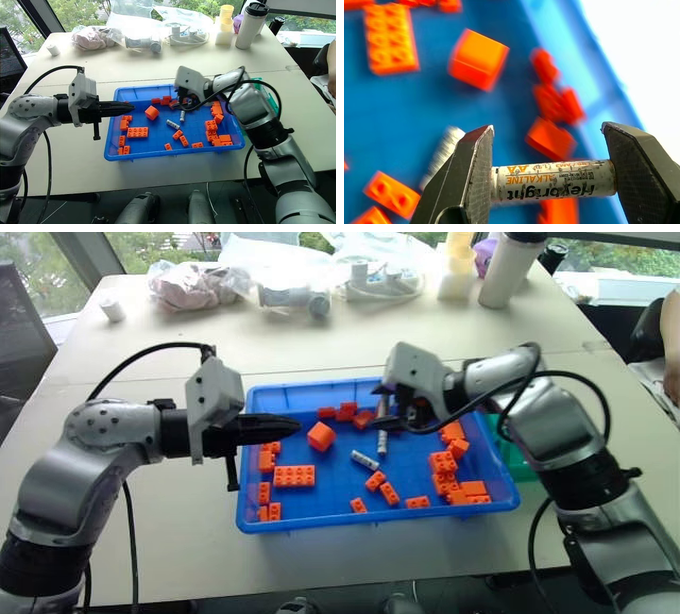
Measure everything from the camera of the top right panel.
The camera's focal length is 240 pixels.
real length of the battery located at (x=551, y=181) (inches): 1.9
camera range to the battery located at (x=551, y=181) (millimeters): 91
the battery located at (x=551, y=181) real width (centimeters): 1.4
